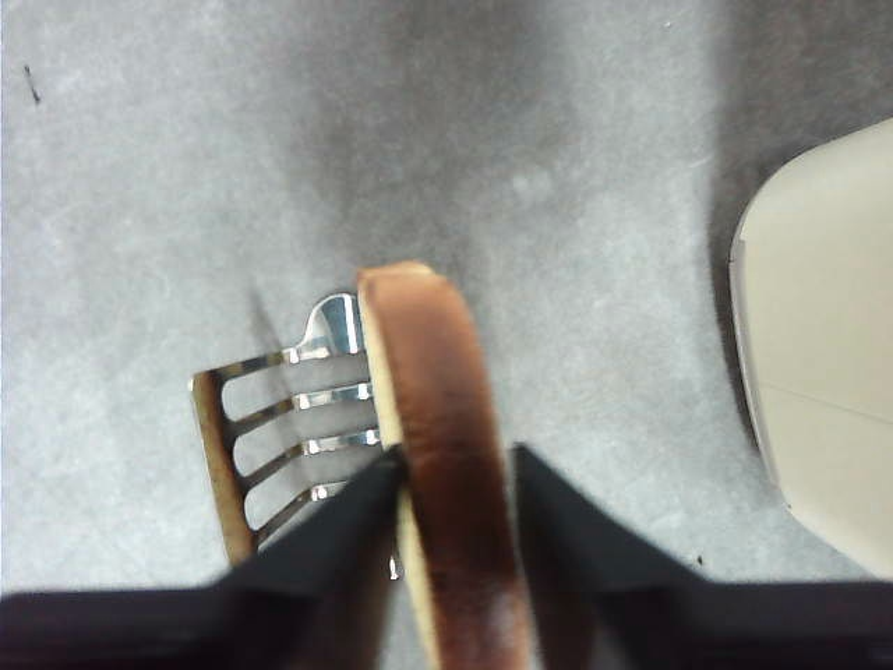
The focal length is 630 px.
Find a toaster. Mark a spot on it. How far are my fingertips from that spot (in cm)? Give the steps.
Where the fingertips would meet: at (462, 488), depth: about 12.3 cm
Toaster: at (823, 378), depth: about 19.1 cm
Forward = object depth - fingertip depth = 19.1 - 12.3 = 6.8 cm
Right of the fingertips: about 10.9 cm
Down from the fingertips: about -1.7 cm
Distance = sqrt(forward^2 + right^2 + down^2) = sqrt(6.8^2 + 10.9^2 + (-1.7)^2) = 13.0 cm
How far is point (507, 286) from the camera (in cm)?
25.7
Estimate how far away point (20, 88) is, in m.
0.256
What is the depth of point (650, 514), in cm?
26.1
